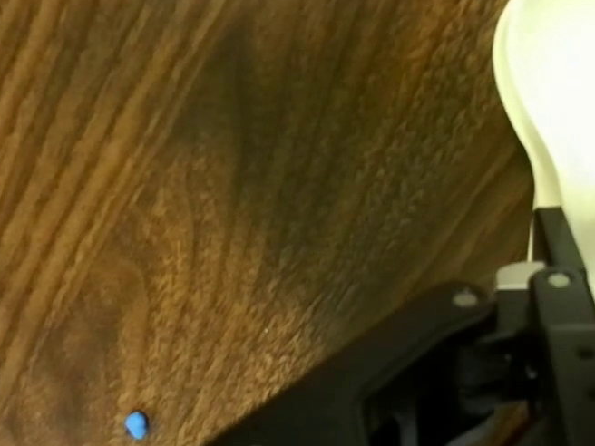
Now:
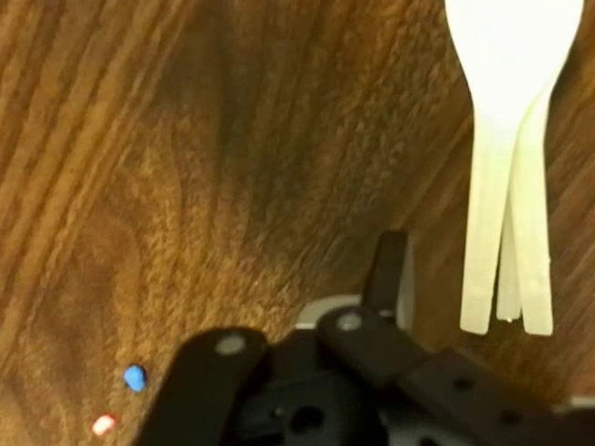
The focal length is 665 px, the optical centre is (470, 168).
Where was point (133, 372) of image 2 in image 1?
[135, 418]
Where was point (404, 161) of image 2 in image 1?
[424, 209]
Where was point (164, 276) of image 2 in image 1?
[172, 319]
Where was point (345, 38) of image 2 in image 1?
[368, 81]
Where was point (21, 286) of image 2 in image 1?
[25, 325]
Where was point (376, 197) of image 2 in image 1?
[394, 245]
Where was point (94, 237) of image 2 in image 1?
[102, 277]
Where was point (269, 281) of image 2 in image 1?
[280, 329]
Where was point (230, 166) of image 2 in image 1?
[245, 208]
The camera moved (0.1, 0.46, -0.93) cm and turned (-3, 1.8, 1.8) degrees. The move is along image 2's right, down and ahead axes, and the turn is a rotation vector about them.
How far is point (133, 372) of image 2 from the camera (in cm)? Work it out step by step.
Match in image 1: (135, 418)
Lens distortion: small
Corrected for the turn = (135, 418) rotated by (3, -1.8, -1.8) degrees = (122, 393)
Parallax in y = 393 - 372 = 21 px
Pixels from centre = 393 - 168 = 225 px
Depth = (focal length * move down - pixels from centre * move ahead) / parallax = (665 * 0.46 - 225 * (-0.93)) / 21 = (305.9 - (-209.25)) / 21 = 515.15 / 21 = 24.5 cm
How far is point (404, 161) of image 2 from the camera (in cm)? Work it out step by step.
Match in image 1: (424, 209)
Lens distortion: small
Corrected for the turn = (424, 209) rotated by (3, -1.8, -1.8) degrees = (404, 176)
Parallax in y = 176 - 161 = 15 px
Pixels from centre = 176 - 168 = 8 px
Depth = (focal length * move down - pixels from centre * move ahead) / parallax = (665 * 0.46 - 8 * (-0.93)) / 15 = (305.9 - (-7.44)) / 15 = 313.34 / 15 = 20.9 cm
